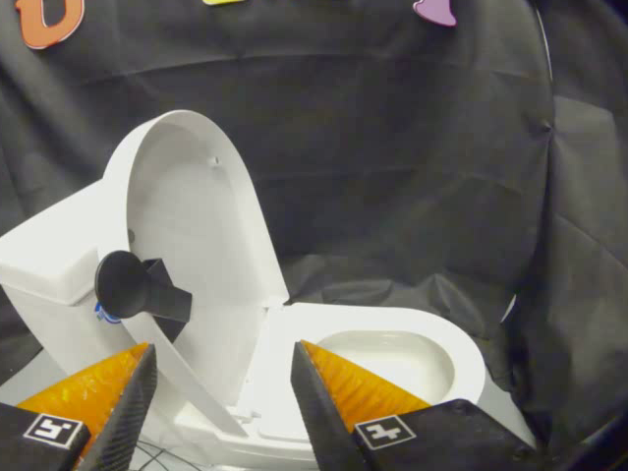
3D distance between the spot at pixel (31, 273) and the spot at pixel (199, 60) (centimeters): 81.4
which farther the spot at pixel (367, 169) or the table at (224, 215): not found
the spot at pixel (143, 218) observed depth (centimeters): 26.5
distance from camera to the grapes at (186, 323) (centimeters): no grapes visible
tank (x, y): (51, 258)
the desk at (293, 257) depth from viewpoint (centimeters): no desk in this image
